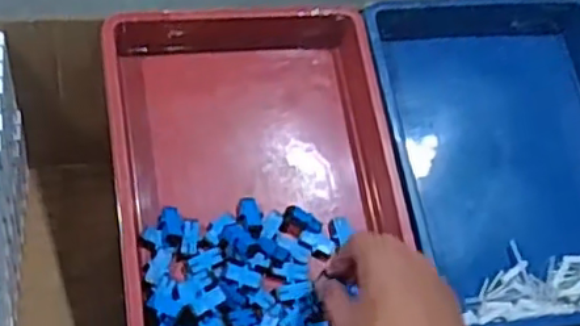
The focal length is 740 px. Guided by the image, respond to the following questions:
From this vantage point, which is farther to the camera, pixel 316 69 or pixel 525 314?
pixel 316 69

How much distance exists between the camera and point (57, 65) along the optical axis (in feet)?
2.176

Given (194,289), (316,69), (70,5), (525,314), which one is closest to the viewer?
(194,289)

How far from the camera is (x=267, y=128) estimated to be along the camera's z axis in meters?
0.685

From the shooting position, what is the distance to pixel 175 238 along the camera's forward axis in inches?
23.62

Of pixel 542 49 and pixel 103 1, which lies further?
pixel 103 1

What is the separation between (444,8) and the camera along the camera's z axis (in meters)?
0.748

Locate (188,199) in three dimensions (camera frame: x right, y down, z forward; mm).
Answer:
(-87, 31, 629)

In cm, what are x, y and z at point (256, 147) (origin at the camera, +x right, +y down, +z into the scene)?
(-3.0, -1.3, 66.6)

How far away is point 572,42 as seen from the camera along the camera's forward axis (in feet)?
2.521

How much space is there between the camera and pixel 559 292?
66.7 centimetres

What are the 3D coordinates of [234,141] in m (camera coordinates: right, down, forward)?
(-0.050, -0.019, 0.660)

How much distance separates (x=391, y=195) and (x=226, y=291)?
164 millimetres

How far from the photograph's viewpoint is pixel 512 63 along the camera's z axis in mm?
774

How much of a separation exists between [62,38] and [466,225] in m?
0.397

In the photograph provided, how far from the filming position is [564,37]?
0.771 m

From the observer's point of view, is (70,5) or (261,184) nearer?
(261,184)

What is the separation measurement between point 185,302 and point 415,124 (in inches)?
10.89

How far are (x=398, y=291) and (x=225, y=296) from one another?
0.155 meters

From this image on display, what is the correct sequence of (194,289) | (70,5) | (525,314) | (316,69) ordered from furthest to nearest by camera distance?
(70,5) > (316,69) > (525,314) > (194,289)

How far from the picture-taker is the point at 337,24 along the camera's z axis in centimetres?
70.1

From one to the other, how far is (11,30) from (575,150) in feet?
1.770

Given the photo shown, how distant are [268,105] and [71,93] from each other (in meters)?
0.184
